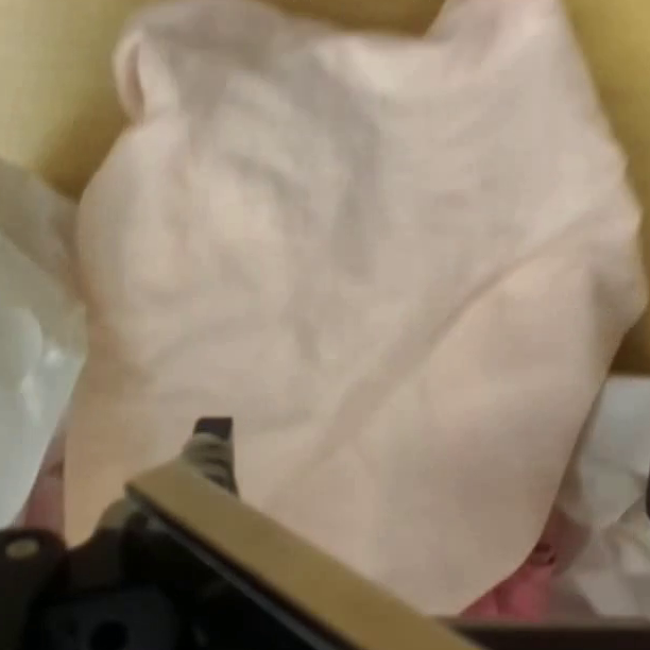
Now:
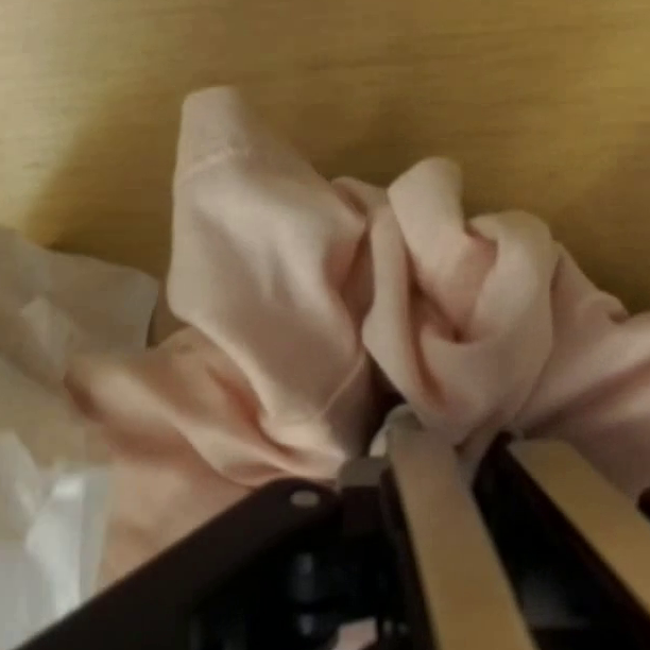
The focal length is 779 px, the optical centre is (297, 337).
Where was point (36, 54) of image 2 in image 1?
[73, 57]
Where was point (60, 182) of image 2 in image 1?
[77, 157]
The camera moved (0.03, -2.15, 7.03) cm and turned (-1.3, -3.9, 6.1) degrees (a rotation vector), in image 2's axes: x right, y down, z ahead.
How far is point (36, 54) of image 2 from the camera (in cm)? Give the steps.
Match in image 1: (73, 57)
Lens distortion: small
With the camera's turn undone = (73, 57) rotated by (1.3, 3.9, -6.1) degrees = (99, 65)
Parallax in x = 99 - 36 = 63 px
Pixels from centre = 99 - 297 = -198 px
Depth = (focal length × move right - pixels from centre × move ahead) / parallax = (779 × 0.03 - (-198) × 7.03) / 63 = (23.37 - (-1391.94)) / 63 = 1415.31 / 63 = 22.5 cm
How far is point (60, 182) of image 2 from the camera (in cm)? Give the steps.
Match in image 1: (77, 157)
Lens distortion: small
With the camera's turn undone = (77, 157) rotated by (1.3, 3.9, -6.1) degrees = (114, 163)
Parallax in x = 114 - 60 = 54 px
Pixels from centre = 114 - 297 = -183 px
Depth = (focal length × move right - pixels from centre × move ahead) / parallax = (779 × 0.03 - (-183) × 7.03) / 54 = (23.37 - (-1286.49)) / 54 = 1309.86 / 54 = 24.3 cm
